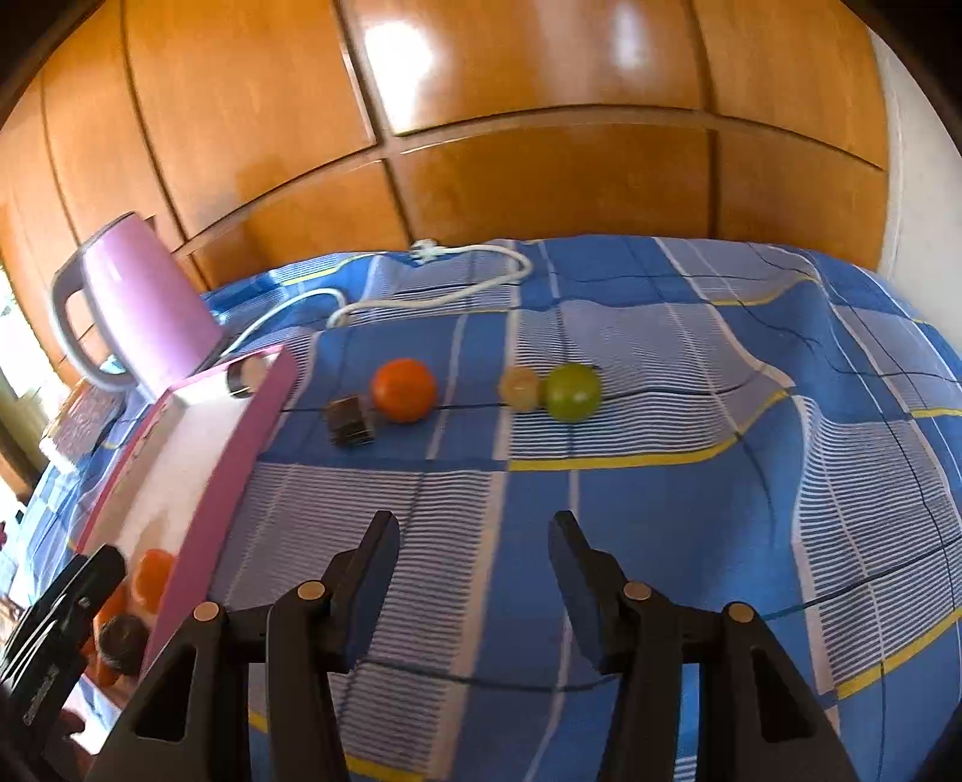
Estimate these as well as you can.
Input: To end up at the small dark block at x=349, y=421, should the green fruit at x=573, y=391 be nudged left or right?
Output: left
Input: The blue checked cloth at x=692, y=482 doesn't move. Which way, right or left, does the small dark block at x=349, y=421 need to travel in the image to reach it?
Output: right
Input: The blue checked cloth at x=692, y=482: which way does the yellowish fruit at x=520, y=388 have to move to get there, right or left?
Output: right
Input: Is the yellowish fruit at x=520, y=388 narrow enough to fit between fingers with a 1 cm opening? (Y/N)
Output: N
